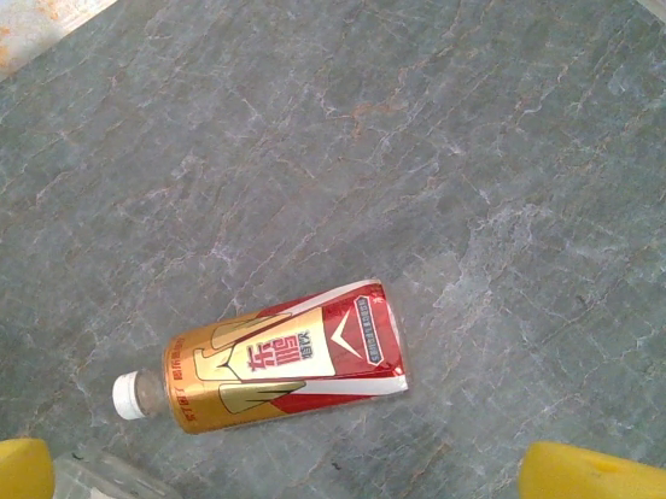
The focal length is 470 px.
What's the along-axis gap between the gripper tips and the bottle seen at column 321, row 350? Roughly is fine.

The bottle seen at column 321, row 350 is 146mm ahead.

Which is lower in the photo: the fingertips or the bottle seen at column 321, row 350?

In the photo, the fingertips appear lower than the bottle seen at column 321, row 350.

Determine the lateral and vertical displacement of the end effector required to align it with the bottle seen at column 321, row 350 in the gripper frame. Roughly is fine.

It's 19mm to the right and 71mm down.

